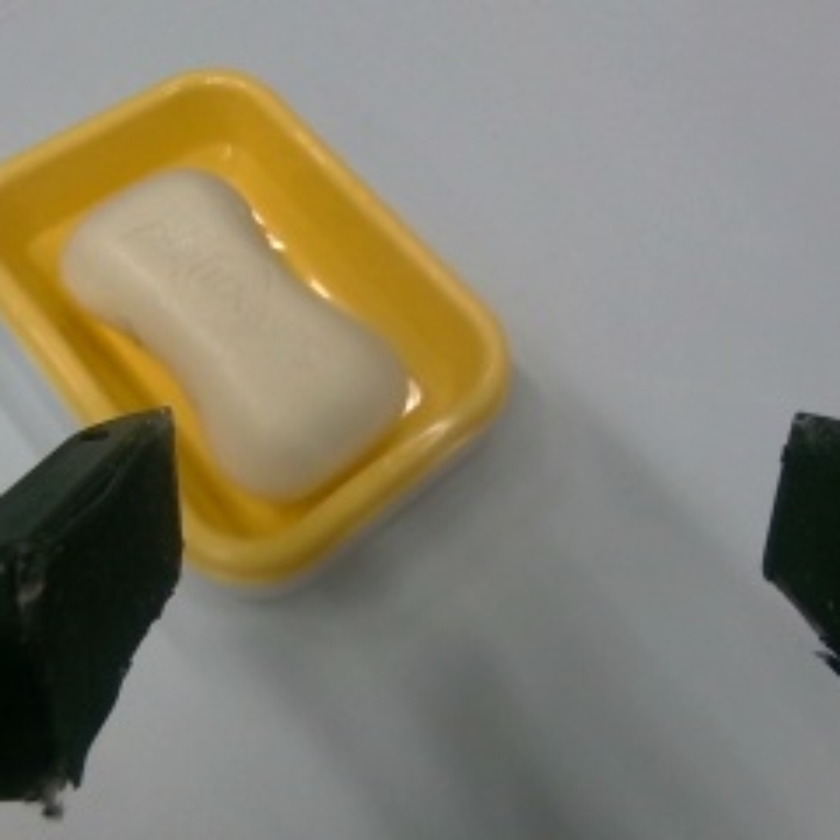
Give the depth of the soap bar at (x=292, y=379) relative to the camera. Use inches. 6.8 in
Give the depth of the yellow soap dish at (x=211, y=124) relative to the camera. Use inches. 8.6 in
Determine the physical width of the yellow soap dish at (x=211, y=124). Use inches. 3.7 in
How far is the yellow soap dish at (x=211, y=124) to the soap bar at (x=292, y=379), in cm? 9.3 cm
